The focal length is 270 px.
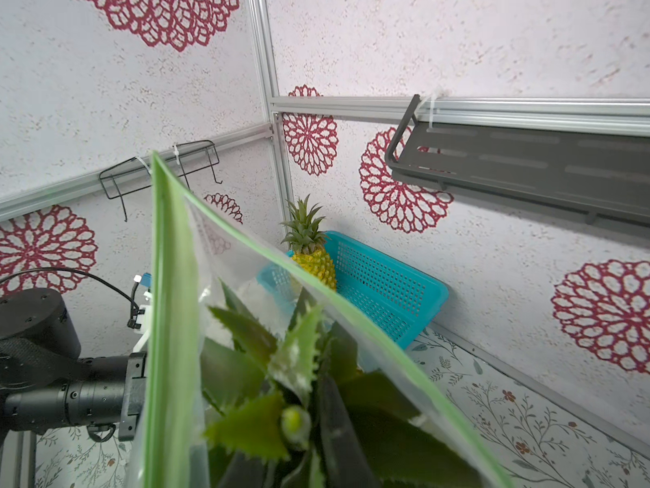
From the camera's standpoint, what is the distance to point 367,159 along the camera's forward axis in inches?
24.10

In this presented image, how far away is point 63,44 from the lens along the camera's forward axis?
0.423 m

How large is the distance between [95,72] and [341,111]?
18.73 inches

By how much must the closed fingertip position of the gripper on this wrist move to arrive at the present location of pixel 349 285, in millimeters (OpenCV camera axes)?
(72, 54, 648)

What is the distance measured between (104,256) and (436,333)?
0.755 metres

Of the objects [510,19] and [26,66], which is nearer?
[510,19]

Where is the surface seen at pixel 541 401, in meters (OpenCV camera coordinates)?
(0.358, 0.245, 0.499)

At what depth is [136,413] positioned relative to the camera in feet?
0.757

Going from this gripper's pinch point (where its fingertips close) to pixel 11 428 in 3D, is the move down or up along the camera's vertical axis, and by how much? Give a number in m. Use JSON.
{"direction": "down", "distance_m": 0.094}

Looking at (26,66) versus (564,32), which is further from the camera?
(26,66)

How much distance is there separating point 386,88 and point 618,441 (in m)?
0.635

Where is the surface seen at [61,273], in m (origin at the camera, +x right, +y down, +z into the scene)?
(-0.560, 0.059, 0.525)

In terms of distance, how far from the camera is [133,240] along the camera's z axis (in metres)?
0.603

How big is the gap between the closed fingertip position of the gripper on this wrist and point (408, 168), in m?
0.365

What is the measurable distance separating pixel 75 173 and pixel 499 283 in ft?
2.727

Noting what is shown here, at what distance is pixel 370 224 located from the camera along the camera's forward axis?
684 mm

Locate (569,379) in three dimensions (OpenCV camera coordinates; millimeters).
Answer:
(414, 215, 515)

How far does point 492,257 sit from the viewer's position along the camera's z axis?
20.37 inches

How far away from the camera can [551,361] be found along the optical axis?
524 mm

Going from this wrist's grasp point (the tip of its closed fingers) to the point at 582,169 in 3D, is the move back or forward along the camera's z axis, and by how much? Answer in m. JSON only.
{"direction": "forward", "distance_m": 0.234}

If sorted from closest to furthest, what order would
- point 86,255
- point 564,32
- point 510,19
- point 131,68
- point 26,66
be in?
point 564,32 < point 510,19 < point 26,66 < point 131,68 < point 86,255

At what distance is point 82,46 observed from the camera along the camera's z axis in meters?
0.441

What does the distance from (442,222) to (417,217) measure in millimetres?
49

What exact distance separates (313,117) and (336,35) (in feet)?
0.562

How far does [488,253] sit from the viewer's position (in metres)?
0.520

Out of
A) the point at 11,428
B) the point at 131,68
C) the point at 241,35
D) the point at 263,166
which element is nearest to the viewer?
the point at 11,428

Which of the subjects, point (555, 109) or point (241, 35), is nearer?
point (555, 109)
